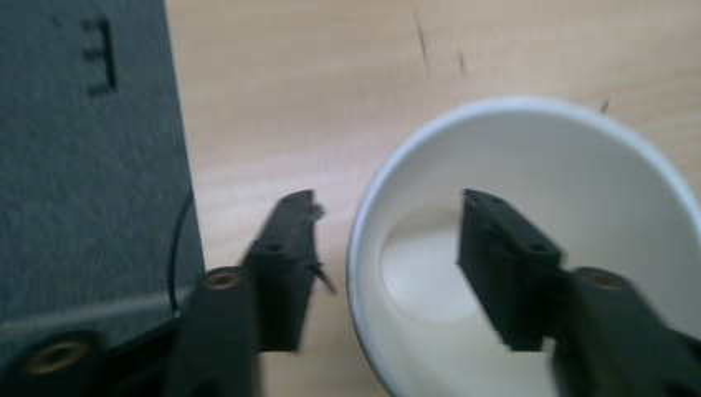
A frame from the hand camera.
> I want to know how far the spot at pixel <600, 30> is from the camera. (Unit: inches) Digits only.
8.7
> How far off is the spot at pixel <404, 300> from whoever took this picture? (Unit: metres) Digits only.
0.195
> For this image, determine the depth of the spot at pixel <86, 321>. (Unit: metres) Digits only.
0.902
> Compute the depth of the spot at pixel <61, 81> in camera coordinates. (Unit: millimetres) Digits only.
1000
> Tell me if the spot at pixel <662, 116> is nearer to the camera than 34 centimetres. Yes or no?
Yes
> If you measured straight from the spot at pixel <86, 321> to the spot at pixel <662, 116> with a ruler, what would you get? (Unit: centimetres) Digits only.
115.6
